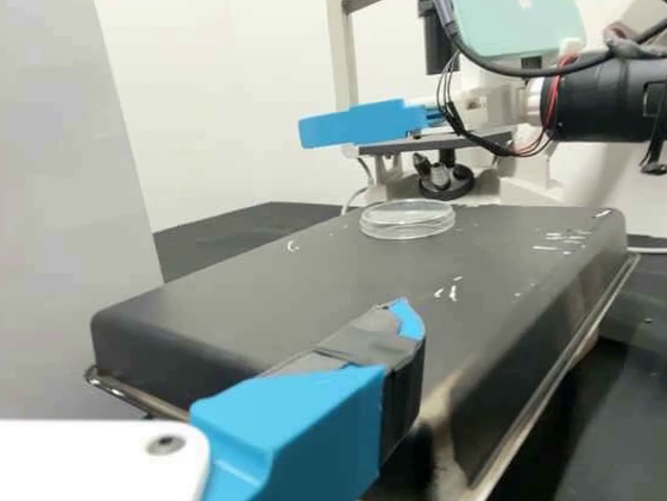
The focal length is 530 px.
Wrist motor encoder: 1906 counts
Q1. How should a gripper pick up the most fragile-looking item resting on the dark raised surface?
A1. Gently, by its sides

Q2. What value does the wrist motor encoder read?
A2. The wrist motor encoder reads 1906 counts.

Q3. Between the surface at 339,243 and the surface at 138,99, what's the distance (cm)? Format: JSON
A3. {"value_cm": 72.1}

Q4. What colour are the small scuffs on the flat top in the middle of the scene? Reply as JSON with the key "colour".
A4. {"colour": "white"}

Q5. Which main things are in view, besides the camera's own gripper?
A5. Clear round dish, upturned dark tray, another robot arm, microscope-like instrument

